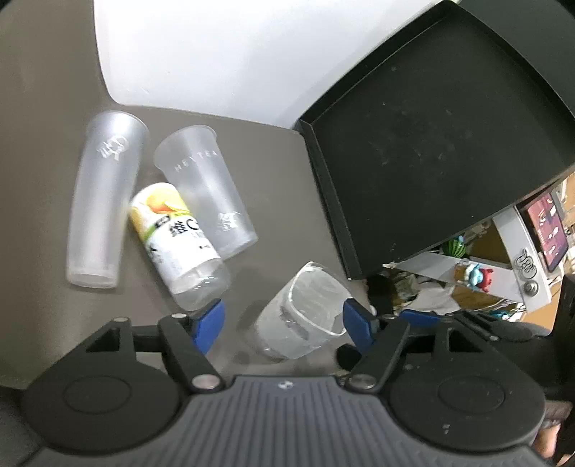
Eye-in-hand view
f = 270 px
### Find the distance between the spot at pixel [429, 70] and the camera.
The depth is 32.8cm.

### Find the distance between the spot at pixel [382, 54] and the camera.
The depth is 38.3cm.

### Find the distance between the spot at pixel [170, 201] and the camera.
The depth is 24.7cm.

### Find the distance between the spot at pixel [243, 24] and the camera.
The depth is 30.7cm.

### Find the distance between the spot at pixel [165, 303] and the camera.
The depth is 25.1cm.

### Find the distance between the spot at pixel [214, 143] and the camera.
The depth is 29.5cm.

